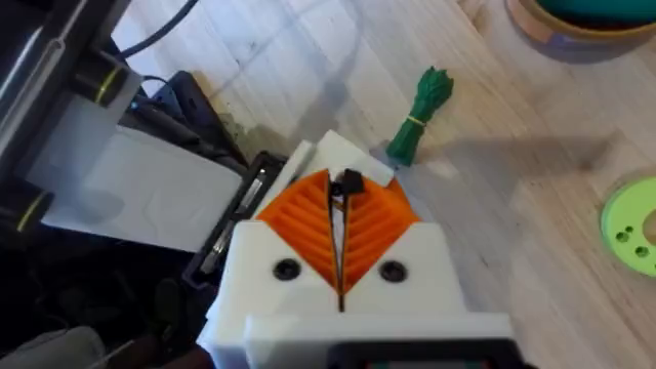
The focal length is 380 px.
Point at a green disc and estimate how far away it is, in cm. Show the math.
Position in the image: (629, 206)
Opposite edges: (628, 185), (628, 264)
Size in pixels = 264 - 185 = 79 px
Physical size ≈ 7.2 cm
Distance = focal length × physical size / size in pixels = 380 × 7.2 / 79 = 34.6 cm
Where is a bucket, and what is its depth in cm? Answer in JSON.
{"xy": [570, 42], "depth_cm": 31.4}
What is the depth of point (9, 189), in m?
0.160
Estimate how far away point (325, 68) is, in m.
0.439
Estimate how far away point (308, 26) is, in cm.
44.5
